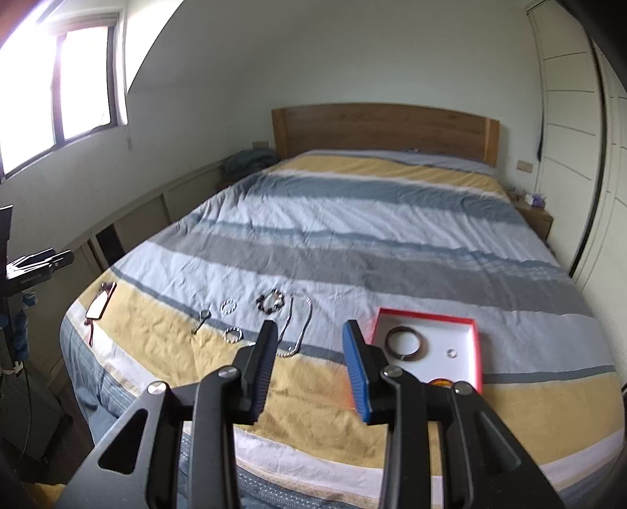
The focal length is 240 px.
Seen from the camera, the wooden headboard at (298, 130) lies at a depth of 178.6 centimetres.
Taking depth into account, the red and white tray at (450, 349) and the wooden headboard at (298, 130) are 193.0 centimetres apart.
